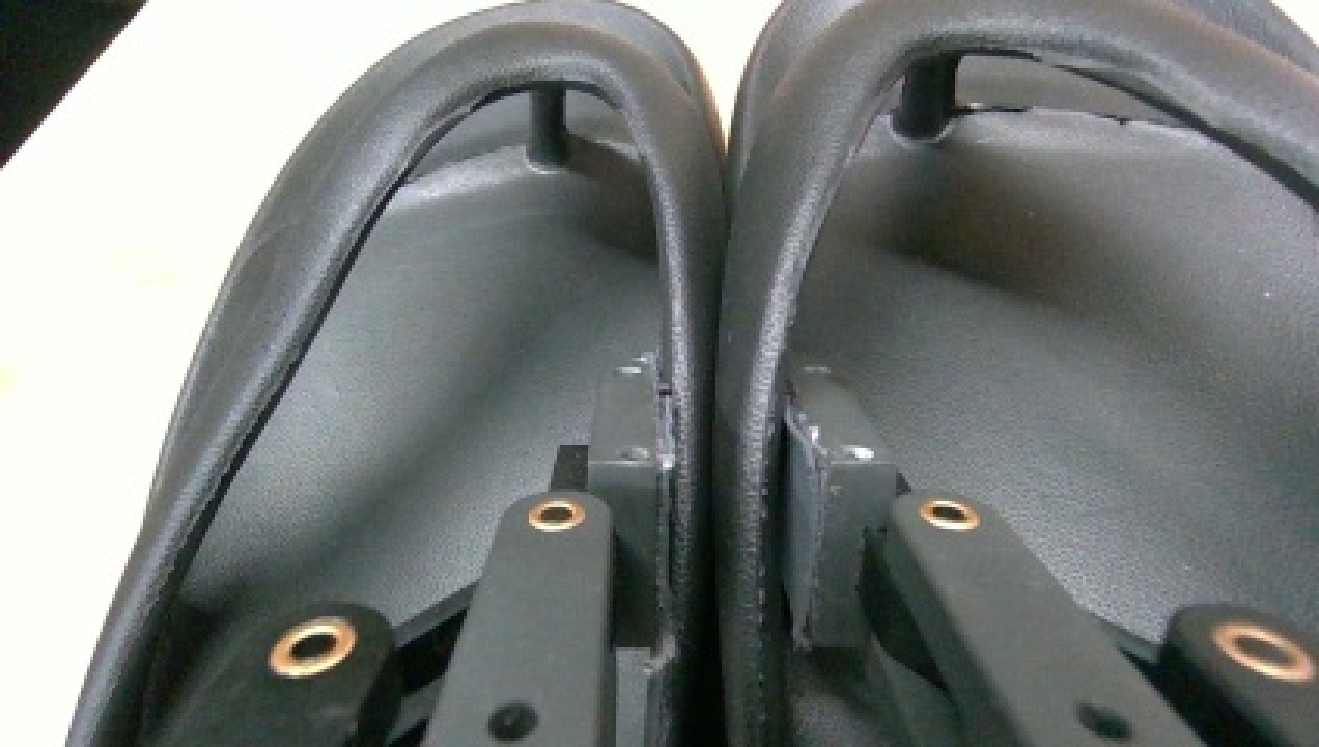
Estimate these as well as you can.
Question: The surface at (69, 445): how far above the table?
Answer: 0in

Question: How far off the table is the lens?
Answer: 5in

